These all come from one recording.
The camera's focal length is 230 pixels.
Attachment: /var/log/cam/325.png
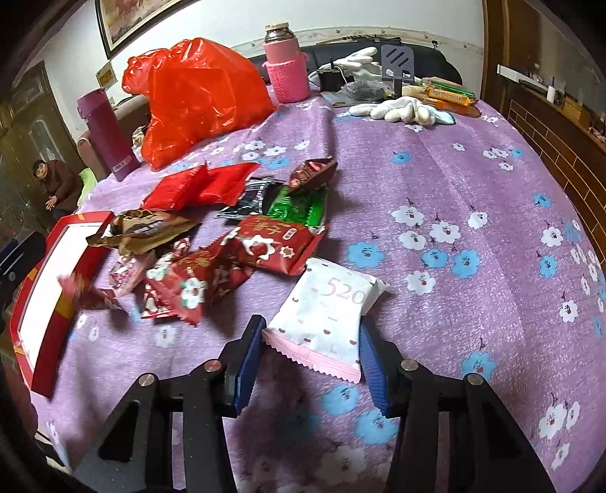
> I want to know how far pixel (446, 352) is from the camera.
Maybe 10.8 cm.
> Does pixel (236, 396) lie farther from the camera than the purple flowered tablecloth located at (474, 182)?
No
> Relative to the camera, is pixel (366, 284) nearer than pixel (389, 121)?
Yes
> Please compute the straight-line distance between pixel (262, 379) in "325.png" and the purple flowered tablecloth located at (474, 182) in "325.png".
Around 24.8 cm, point to point.
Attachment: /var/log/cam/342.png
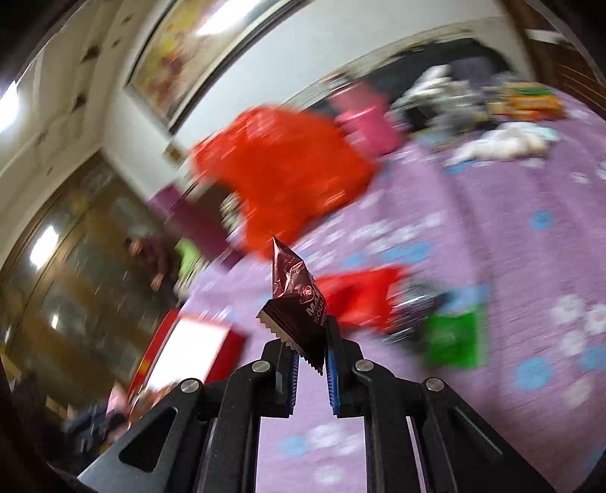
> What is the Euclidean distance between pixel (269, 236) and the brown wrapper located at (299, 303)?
Straight line: 26.9 cm.
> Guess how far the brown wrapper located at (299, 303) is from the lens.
Approximately 9.9 cm.
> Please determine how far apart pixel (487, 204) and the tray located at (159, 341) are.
Roughly 57.7 cm in a straight line.
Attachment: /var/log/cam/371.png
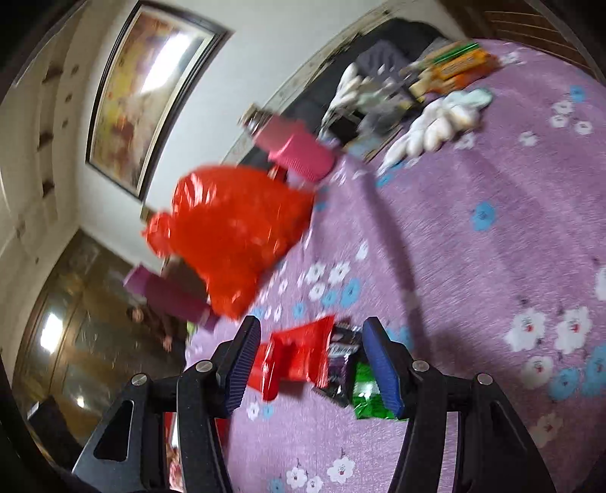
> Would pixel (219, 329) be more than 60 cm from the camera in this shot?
No
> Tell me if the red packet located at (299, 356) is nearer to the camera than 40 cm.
Yes
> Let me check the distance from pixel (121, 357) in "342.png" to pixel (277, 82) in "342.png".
Roughly 339.7 cm.
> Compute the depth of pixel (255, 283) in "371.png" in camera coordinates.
37.1 cm, roughly.
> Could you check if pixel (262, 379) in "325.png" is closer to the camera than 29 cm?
Yes
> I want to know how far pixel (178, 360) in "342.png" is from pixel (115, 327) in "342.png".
I'd say 292.5 cm.
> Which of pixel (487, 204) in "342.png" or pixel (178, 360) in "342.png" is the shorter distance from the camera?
Pixel (487, 204) in "342.png", it seems.
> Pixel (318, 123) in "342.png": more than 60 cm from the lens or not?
No
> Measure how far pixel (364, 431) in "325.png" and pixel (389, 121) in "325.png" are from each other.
About 34.8 cm apart.
